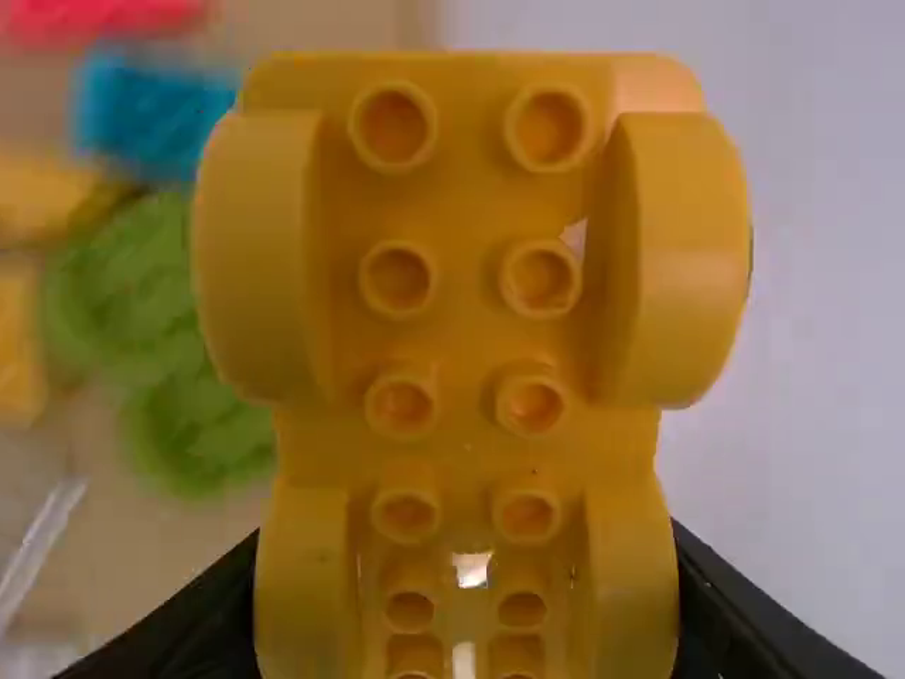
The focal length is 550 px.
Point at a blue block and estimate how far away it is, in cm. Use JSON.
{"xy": [146, 119], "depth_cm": 16.9}
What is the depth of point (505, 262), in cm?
6.4
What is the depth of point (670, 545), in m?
0.070
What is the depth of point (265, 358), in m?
0.062
